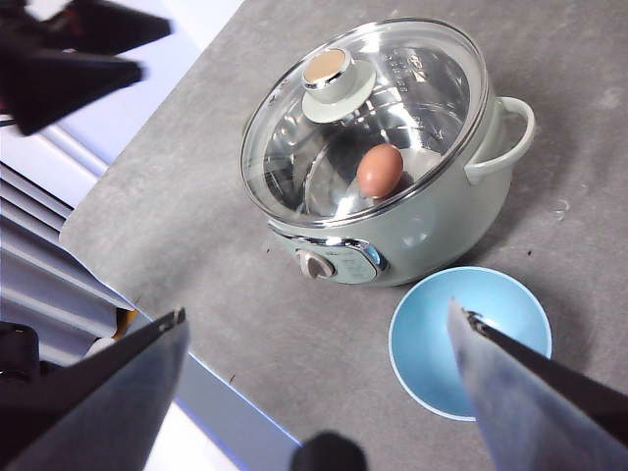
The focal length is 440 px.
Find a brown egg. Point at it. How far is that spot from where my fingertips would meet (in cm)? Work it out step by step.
Where the fingertips would meet: pixel (321, 319), depth ≈ 13.4 cm
Brown egg: pixel (380, 170), depth ≈ 41.7 cm
Forward = object depth - fingertip depth = 41.7 - 13.4 = 28.3 cm
Right of the fingertips ≈ 5.5 cm
Down from the fingertips ≈ -8.6 cm
Distance = sqrt(forward^2 + right^2 + down^2) = sqrt(28.3^2 + 5.5^2 + (-8.6)^2) = 30.1 cm
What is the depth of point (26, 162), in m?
1.314
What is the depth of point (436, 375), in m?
0.367
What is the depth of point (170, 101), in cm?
86.8
